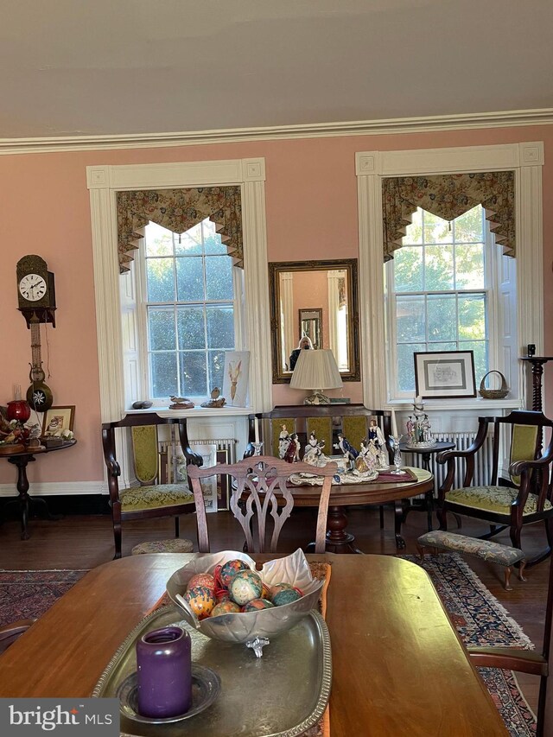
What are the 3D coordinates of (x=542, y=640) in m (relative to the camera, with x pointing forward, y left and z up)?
(2.98, -1.31, -1.34)

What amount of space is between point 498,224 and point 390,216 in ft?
3.05

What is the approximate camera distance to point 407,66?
13.8 feet

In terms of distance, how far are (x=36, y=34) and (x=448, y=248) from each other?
3.70 metres

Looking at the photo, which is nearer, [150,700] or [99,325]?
[150,700]

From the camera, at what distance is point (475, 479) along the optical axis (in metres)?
5.43

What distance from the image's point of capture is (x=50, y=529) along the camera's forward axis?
204 inches

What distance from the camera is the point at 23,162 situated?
5.50m

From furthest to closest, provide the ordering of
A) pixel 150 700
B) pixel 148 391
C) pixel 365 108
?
pixel 148 391, pixel 365 108, pixel 150 700

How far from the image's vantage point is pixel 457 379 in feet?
17.9

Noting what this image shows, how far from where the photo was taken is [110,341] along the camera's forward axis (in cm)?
550

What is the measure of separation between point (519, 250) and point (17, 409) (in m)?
4.57

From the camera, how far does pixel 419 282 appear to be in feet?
18.4

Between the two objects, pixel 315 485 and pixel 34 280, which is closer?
pixel 315 485

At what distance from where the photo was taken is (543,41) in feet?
12.8

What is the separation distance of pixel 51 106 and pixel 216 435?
3.04 m

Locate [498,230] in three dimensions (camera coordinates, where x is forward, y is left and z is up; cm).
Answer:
(527, -194, 120)

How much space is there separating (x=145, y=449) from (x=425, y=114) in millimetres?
3645

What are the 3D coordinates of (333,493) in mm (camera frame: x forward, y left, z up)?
(3541, -336, -733)

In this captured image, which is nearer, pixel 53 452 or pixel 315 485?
pixel 315 485

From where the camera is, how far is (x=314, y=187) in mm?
5375

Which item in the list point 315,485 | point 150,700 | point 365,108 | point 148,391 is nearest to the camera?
point 150,700

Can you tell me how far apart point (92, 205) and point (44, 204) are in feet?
1.50
